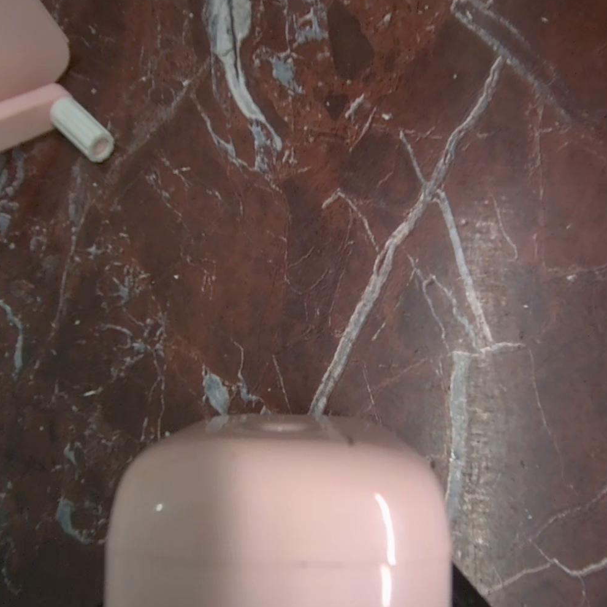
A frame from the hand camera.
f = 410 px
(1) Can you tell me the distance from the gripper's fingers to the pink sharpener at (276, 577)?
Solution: About 1.6 inches.
